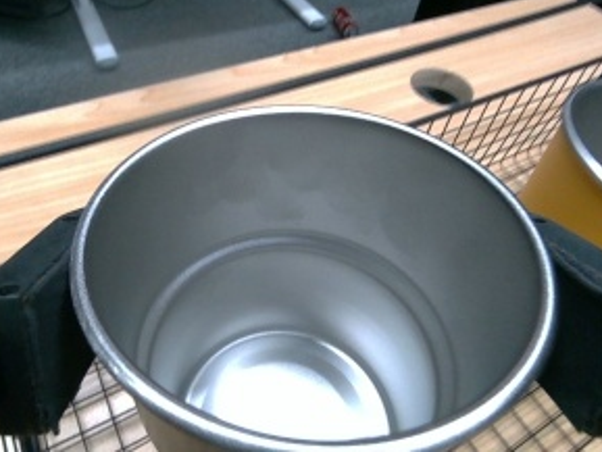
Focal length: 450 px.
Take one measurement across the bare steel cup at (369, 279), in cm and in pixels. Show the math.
Real size ≈ 7.3 cm
Edges: (71, 279), (555, 279)
Apparent size = 555 − 71 = 484 px
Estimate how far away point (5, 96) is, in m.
1.280
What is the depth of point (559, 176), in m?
0.154
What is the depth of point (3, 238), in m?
0.243
